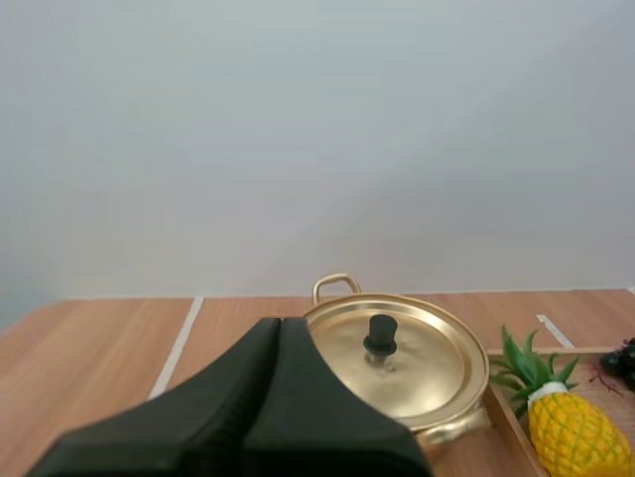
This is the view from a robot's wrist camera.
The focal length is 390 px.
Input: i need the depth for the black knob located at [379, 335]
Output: 31.1 cm
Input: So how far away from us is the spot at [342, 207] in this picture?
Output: 48.6 cm
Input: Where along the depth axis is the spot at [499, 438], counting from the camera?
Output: 33.0 cm
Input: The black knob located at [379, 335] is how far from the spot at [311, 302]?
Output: 22.3 cm
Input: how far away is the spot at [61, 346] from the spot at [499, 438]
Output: 47.0 cm
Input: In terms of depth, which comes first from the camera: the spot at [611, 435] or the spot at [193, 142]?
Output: the spot at [611, 435]
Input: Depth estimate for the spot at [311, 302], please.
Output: 52.5 cm
